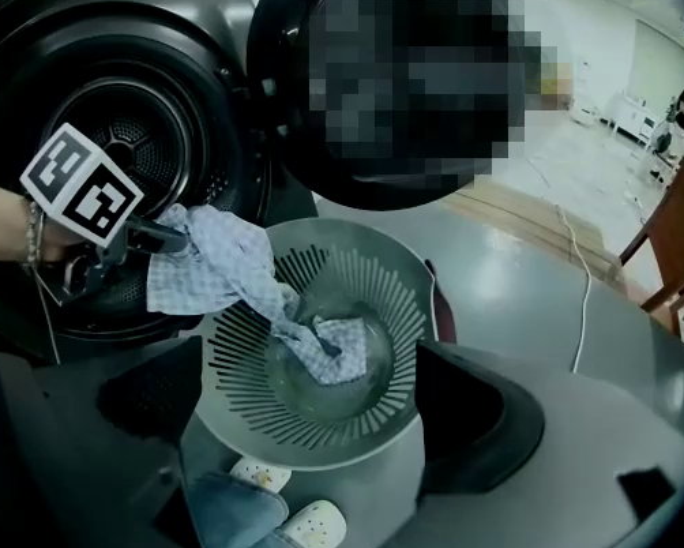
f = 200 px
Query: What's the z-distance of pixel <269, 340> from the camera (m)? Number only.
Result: 0.474
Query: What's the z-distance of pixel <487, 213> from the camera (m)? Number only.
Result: 0.803
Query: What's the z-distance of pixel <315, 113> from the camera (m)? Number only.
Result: 0.199
